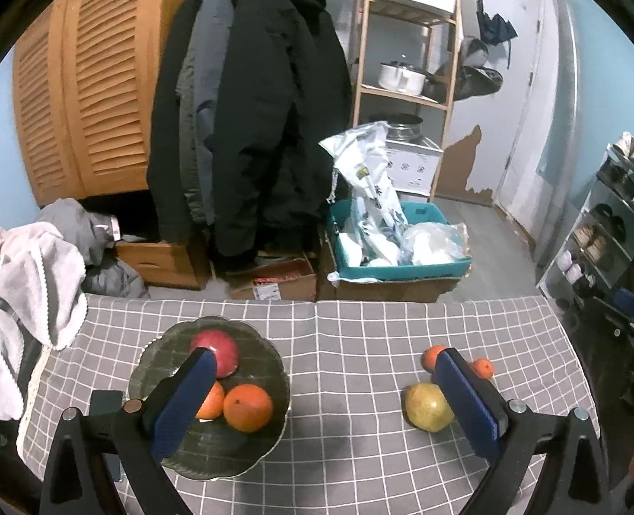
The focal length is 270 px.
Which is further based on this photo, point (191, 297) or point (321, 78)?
point (191, 297)

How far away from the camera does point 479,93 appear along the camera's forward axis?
0.64 m

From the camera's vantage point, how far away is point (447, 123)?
67.5 cm

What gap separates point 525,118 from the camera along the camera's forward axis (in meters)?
1.20

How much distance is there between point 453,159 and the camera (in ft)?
4.95

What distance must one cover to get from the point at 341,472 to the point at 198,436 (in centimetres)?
19.8

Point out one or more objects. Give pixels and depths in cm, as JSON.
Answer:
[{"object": "bowl", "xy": [279, 407], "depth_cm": 29.3}]

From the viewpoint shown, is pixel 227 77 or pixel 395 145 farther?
pixel 395 145

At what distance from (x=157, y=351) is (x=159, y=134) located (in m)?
0.47

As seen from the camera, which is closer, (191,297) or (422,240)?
(422,240)

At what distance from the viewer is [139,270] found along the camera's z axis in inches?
33.07

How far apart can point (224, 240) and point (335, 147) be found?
0.32m

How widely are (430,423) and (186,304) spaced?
0.43 m

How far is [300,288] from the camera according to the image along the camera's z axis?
2.647 ft

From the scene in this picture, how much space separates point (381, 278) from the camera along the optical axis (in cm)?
58.9

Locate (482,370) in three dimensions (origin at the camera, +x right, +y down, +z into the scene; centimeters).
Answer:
(26.9, 18.1, 34.1)

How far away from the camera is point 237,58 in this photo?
0.40m

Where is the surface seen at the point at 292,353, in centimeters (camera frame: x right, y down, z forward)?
(-3.8, 14.5, 38.4)
